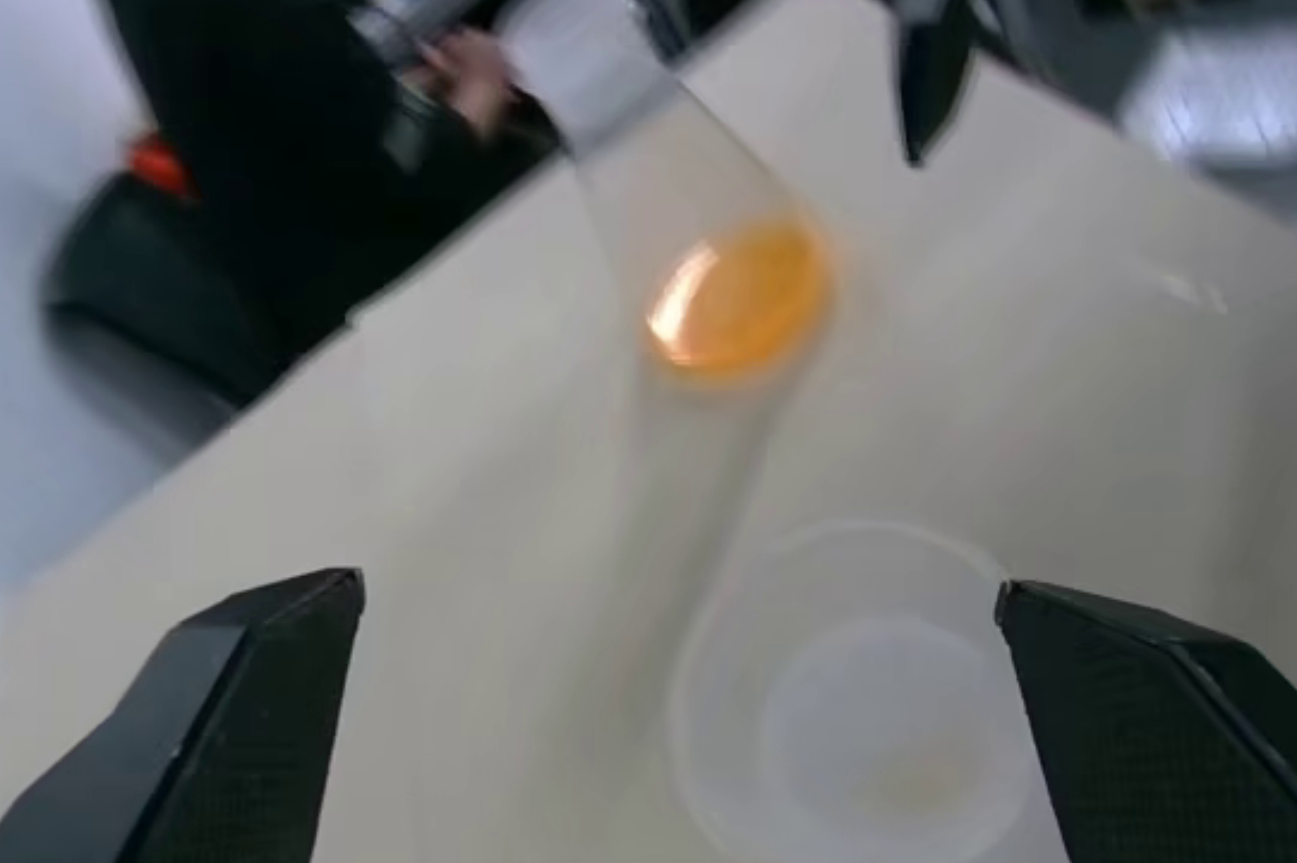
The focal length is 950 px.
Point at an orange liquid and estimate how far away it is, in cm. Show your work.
Position in the image: (734, 300)
Opposite edges: (654, 337), (826, 270)
Span in the image = sqrt((826 - 654)**2 + (337 - 270)**2) = 185 px
Actual span ~ 9.1 cm
Depth = focal length * actual span / span in the image = 950 * 9.1 / 185 = 46.7 cm
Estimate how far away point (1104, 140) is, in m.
0.416
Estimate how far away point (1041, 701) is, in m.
0.095
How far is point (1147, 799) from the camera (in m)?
0.075
